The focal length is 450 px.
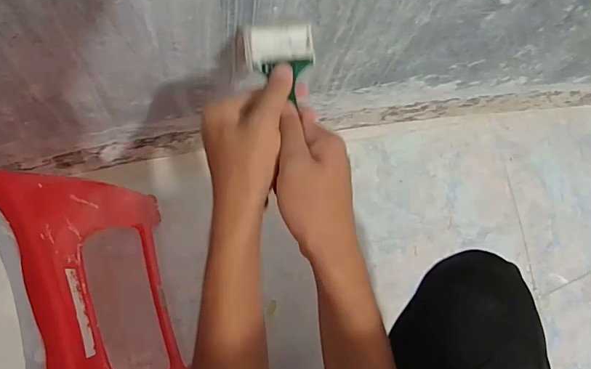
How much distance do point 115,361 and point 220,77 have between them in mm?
469

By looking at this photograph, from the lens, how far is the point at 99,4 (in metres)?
0.319

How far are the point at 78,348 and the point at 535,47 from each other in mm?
682

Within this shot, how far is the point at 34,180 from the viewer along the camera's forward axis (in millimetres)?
289

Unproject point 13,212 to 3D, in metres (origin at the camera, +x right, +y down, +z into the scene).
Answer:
(-0.181, 0.017, 0.247)

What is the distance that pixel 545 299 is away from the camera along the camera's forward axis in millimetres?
818

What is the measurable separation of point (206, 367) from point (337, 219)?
0.163 metres

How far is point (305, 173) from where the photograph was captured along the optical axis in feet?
1.125

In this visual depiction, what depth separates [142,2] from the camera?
1.109ft

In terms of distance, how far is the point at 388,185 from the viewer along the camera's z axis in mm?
804

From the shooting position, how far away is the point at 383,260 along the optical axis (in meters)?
0.770

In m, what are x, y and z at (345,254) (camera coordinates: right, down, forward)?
(0.039, 0.054, 0.346)

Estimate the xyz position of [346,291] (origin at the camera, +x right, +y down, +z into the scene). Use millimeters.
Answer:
(41, 84, 345)

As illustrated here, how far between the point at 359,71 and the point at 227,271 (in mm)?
342

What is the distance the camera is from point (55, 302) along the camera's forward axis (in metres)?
0.243

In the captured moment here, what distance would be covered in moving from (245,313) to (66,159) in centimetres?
44.5

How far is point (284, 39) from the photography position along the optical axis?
395mm
